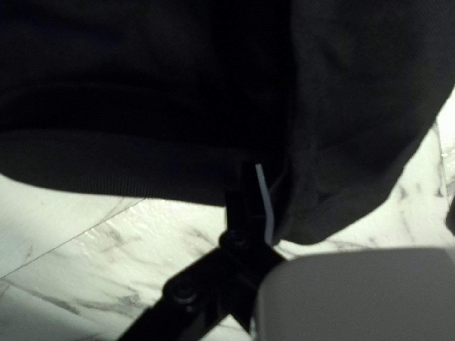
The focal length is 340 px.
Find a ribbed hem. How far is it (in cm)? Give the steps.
Position in the image: (117, 168)
Edge pixels: (109, 195), (115, 133)
Span in pixels = √((115 − 109)² + (195 − 133)²) = 62 px
Physical span ≈ 2.6 cm
Depth = focal length × physical span ÷ span in pixels = 340 × 2.6 ÷ 62 = 14.3 cm
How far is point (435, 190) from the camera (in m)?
0.247
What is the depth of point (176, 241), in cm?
24.6
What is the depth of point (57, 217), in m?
0.214
